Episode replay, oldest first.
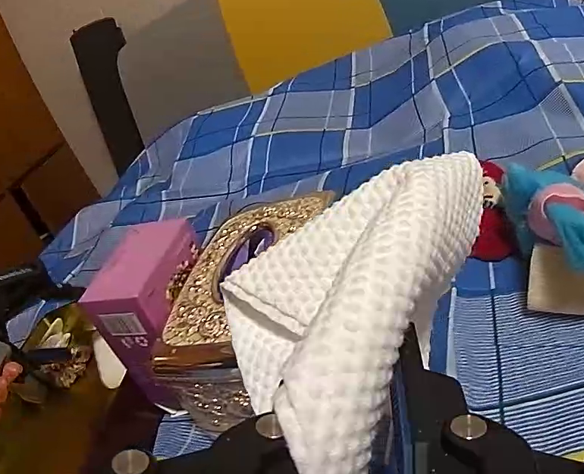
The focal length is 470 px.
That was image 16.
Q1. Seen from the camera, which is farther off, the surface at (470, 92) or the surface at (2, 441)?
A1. the surface at (470, 92)

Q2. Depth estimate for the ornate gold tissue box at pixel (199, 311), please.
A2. 29.4 cm

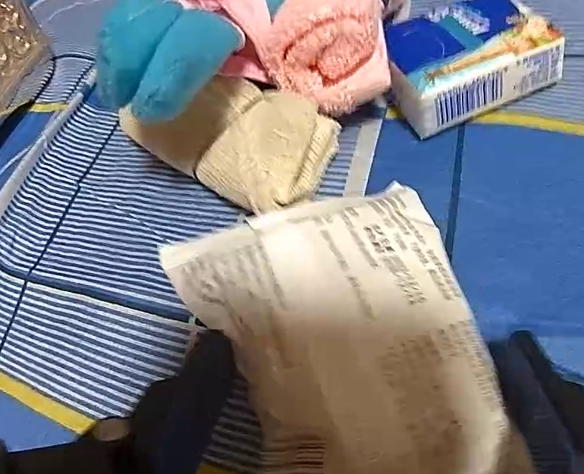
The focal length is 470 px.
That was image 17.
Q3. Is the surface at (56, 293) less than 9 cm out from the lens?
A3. no

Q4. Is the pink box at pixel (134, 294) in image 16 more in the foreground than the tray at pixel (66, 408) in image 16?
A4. yes

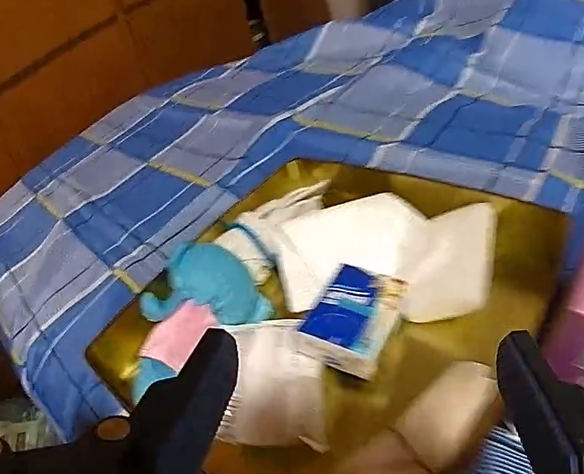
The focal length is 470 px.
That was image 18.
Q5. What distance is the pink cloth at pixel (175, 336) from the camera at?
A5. 31.9 cm

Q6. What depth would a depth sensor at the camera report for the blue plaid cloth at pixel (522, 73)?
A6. 55.0 cm

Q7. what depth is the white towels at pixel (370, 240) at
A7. 35.9 cm

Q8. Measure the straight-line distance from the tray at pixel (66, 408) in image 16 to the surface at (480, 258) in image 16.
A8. 46.3 cm

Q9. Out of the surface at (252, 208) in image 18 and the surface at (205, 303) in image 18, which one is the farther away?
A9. the surface at (252, 208) in image 18

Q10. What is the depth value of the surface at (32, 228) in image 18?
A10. 62.1 cm

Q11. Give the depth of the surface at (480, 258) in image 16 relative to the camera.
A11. 36.6 cm

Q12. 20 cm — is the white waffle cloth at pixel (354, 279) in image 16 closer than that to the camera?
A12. yes

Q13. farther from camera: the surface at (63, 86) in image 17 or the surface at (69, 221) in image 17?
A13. the surface at (63, 86) in image 17

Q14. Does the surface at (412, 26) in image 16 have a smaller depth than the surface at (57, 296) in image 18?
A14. no

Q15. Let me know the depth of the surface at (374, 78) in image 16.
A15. 87.7 cm

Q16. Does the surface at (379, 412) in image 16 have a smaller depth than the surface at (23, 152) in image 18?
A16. yes

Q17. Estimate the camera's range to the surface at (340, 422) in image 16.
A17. 7.7 cm

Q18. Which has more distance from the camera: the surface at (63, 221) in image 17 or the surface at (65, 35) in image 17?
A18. the surface at (65, 35) in image 17

